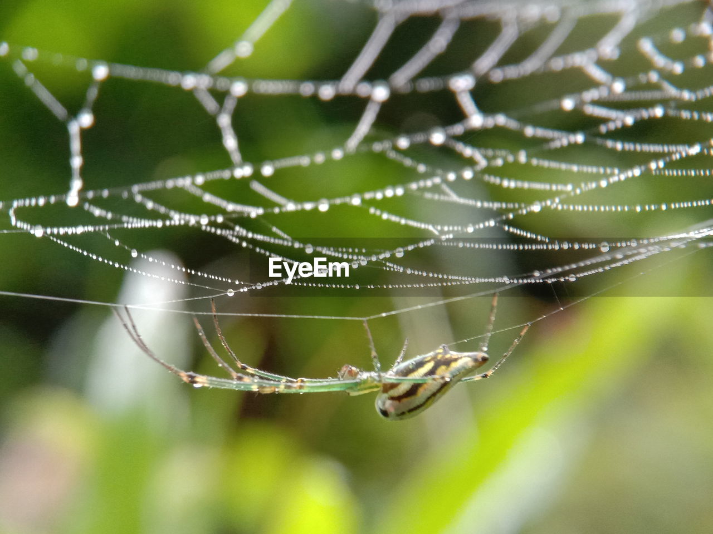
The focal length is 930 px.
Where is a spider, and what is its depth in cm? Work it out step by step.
Position in the image: (350, 379)
Edge pixels: (139, 347), (490, 376)
Size in the image = √((490 − 139)² + (376 − 347)²) = 352 px
True size ≈ 2.6 cm
Depth = focal length × true size ÷ size in the image = 930 × 2.6 ÷ 352 = 6.9 cm
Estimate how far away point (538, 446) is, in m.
0.090
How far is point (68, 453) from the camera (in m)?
0.103
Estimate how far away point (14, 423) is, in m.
0.108
